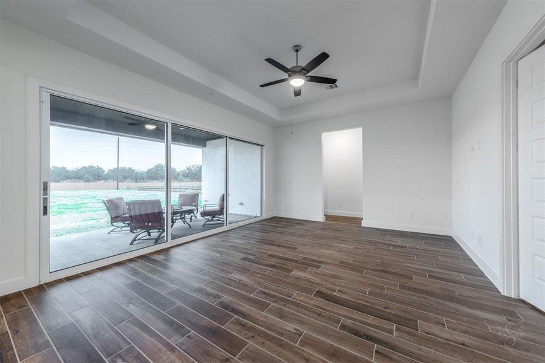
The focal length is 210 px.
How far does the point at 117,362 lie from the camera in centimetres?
138

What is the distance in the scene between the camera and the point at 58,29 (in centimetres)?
233

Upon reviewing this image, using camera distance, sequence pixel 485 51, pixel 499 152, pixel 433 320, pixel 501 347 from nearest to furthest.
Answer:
pixel 501 347 < pixel 433 320 < pixel 499 152 < pixel 485 51

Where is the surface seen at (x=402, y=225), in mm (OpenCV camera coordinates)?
(3017, 1018, 4785)

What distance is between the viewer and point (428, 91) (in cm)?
408

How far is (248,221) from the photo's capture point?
573 centimetres

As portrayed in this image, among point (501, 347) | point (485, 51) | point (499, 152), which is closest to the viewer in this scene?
point (501, 347)

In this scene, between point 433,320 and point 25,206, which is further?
point 25,206

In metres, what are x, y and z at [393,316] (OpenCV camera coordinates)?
(1.06, 1.18, 1.82)

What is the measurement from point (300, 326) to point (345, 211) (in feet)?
18.9

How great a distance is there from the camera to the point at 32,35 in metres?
2.35

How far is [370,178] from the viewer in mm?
5203

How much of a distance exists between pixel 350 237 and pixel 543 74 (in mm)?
3324

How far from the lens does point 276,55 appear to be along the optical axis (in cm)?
336

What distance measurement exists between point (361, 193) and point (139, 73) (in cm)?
647

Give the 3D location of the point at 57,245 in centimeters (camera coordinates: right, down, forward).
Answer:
(-270, 81, 260)

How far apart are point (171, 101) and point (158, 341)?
3611 mm

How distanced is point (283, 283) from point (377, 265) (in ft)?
4.58

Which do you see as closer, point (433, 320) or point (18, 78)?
point (433, 320)

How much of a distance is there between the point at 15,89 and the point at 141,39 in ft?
4.87

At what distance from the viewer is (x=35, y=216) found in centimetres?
236

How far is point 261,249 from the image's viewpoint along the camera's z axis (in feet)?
11.7
